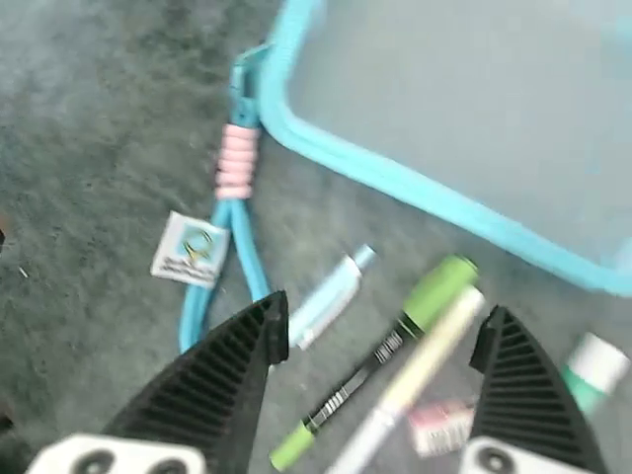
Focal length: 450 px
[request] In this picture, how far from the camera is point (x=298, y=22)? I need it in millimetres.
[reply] 200 millimetres
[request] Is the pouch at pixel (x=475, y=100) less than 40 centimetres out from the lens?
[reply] yes
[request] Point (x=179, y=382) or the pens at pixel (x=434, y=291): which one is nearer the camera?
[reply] point (x=179, y=382)
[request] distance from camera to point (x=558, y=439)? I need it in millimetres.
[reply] 80 millimetres
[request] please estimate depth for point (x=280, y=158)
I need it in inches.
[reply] 8.6 inches
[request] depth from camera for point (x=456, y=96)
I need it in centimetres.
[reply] 22.6 centimetres
